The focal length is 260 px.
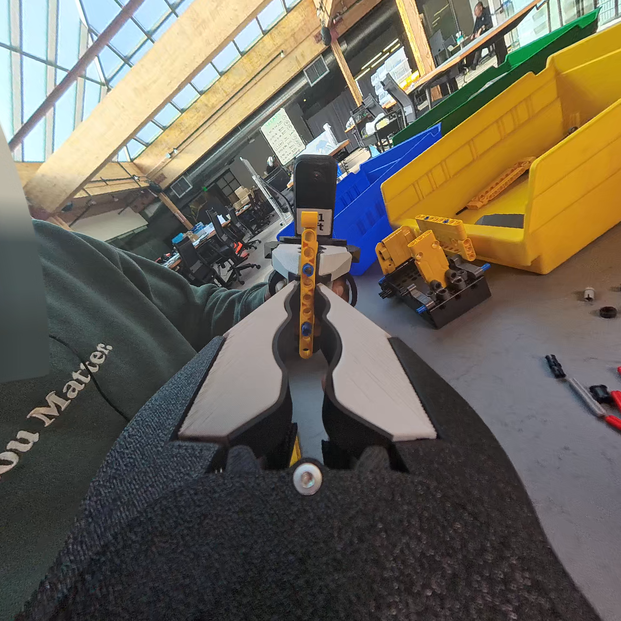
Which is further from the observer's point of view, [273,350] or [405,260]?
[405,260]

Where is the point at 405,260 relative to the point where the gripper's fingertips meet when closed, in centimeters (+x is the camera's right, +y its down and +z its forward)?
(11.2, -4.4, 15.5)

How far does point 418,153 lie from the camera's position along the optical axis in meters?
0.429

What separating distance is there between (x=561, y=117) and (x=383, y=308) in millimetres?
379

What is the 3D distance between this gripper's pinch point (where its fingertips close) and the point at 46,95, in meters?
6.672

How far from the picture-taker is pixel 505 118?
35.6 centimetres

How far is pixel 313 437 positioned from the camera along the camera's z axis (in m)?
0.237

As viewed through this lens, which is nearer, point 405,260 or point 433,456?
point 433,456

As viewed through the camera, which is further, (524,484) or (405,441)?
(524,484)

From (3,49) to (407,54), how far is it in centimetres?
598.9

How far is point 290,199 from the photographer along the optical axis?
12.146 ft

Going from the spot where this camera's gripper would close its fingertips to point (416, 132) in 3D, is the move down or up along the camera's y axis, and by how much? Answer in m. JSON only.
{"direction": "up", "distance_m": 0.417}

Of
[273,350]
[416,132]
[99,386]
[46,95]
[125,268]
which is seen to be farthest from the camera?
[46,95]

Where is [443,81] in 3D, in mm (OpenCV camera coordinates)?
(1365, -2339, 2666)

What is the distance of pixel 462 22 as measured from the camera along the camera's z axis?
4.361m

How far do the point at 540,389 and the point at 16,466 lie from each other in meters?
0.340

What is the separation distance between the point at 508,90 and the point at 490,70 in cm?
36.7

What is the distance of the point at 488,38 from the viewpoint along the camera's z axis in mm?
2147

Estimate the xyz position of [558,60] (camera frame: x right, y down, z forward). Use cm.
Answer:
(32.1, -32.4, 33.8)

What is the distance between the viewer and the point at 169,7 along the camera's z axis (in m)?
4.230

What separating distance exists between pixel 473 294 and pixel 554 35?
1.974 feet

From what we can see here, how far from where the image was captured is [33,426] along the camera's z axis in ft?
0.607

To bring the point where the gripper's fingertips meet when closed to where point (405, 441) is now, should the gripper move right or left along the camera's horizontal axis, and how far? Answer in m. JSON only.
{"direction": "right", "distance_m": 0.023}

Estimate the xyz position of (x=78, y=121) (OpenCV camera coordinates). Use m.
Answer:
(-4.240, -3.443, 4.753)

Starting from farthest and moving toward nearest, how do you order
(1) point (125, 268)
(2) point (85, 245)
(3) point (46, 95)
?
(3) point (46, 95) → (1) point (125, 268) → (2) point (85, 245)

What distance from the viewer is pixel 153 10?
414.0 cm

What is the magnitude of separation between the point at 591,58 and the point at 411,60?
5903mm
